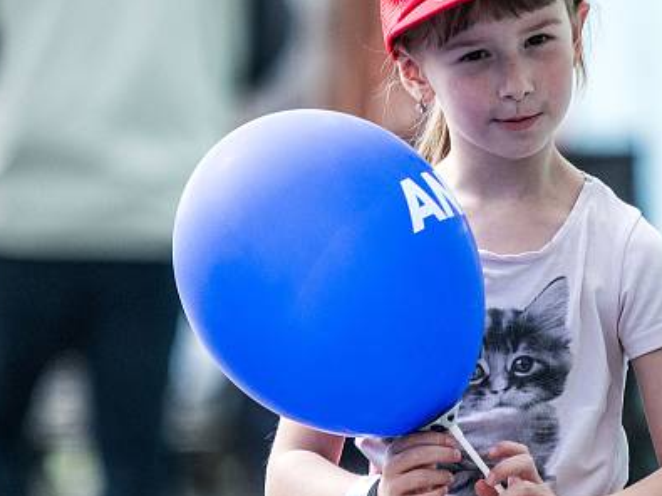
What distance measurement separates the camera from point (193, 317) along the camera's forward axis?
5038 millimetres

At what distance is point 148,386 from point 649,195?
4.69 metres

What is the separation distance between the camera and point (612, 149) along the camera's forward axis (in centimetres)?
1435

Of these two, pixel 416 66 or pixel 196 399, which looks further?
pixel 196 399

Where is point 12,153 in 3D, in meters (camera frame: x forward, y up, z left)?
(11.43, 0.21, 0.70)

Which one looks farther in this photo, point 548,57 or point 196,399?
point 196,399

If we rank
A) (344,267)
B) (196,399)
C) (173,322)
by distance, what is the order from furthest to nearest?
(196,399), (173,322), (344,267)

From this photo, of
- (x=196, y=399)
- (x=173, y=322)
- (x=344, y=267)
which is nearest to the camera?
(x=344, y=267)

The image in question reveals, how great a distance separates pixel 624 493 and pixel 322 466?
1.32ft

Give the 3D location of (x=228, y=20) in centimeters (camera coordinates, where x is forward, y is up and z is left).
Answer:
(1208, 53, 24)

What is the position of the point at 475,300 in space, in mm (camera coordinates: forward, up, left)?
(4920, -50, -137)

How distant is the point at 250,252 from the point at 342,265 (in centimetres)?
9

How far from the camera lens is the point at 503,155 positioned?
5.14 meters

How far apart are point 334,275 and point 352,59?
13.1 meters

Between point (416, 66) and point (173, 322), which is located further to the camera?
point (173, 322)

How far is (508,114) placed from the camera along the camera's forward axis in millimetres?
5030

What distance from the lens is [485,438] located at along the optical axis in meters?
5.15

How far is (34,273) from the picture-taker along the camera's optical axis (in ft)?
37.0

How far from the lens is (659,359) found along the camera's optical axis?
5093 mm

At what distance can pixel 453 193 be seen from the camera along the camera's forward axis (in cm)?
531

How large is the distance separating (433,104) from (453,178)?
17cm

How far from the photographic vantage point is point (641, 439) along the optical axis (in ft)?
45.5

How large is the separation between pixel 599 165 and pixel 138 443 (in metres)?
2.79
